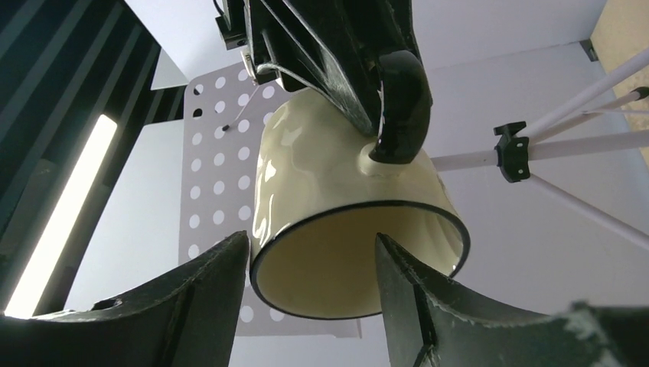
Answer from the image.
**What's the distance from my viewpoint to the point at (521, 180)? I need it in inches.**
Roughly 14.9 in from the viewpoint.

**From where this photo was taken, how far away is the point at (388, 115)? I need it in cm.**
Close to 10.1 cm.

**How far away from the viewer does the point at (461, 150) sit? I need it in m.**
I'd say 0.683 m.

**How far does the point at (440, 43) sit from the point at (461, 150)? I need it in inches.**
Somewhere around 9.4 in.

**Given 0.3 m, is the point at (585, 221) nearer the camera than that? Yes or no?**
No.

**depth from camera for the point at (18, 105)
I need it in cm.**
The depth is 172.2 cm.

